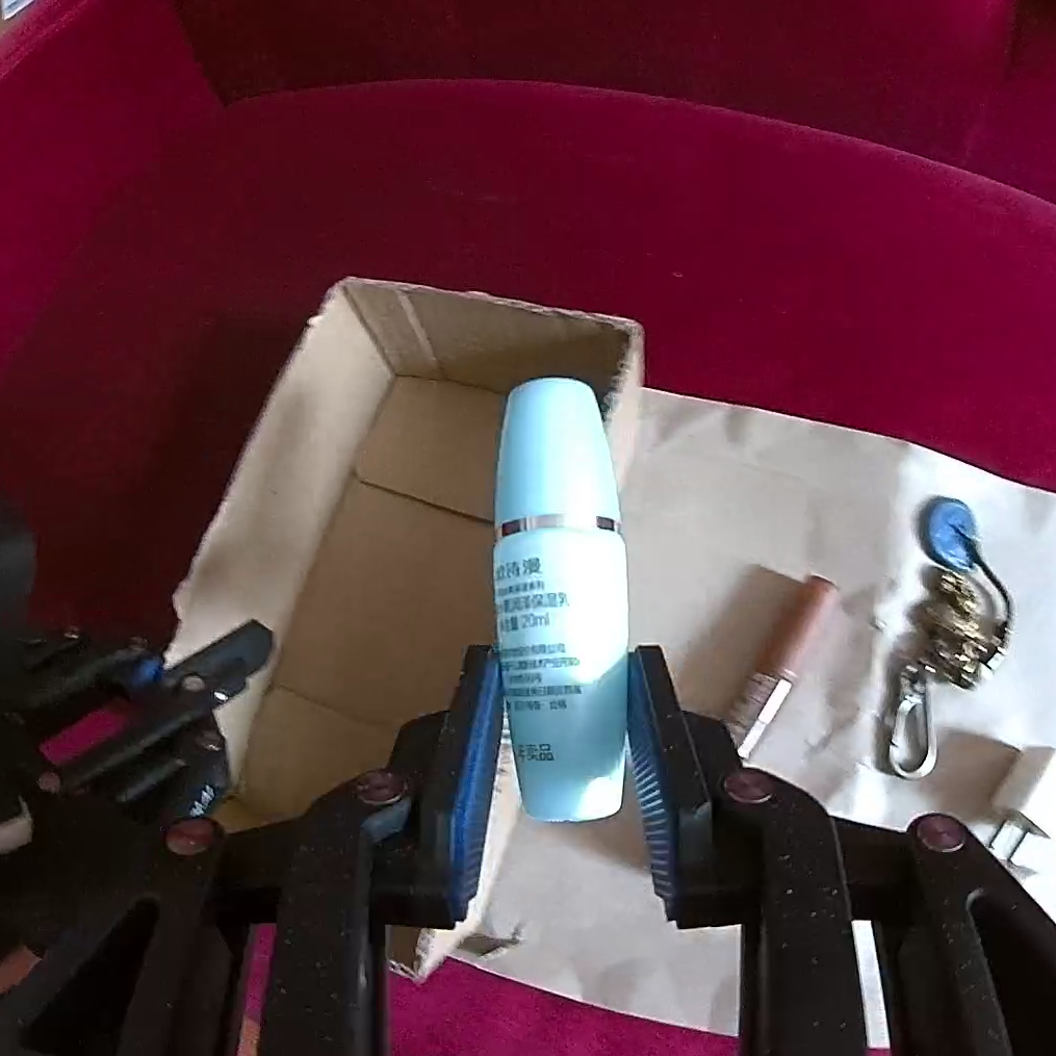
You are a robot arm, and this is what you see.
Prompt: If we keep only the pixel columns to the right of the pale blue lotion bottle located at (562,601)'s center, is the brown lipstick tube's center kept?
A: no
B: yes
Response: B

Prompt: A vertical line starts at the photo's centre and slides sideways. To cross the white plug before reaching a side edge, which way should it slide, right or left?
A: left
B: right
Response: B

Prompt: Scanning the picture right to left like Arabic text, which would you reach first, the pale blue lotion bottle located at (562,601) or the brown lipstick tube?
A: the brown lipstick tube
B: the pale blue lotion bottle
Response: A

Prompt: Turn this picture through a half turn: is the white plug then on the left or right of it?
A: left
B: right
Response: A

Prompt: Which is safer from a crop that removes the bottom part of the photo, the brown lipstick tube or the white plug?
A: the brown lipstick tube
B: the white plug
Response: A

Prompt: For someone standing behind the camera and looking the same way, is the blue tag located at (946,530) to their right or left?
A: left
B: right
Response: B

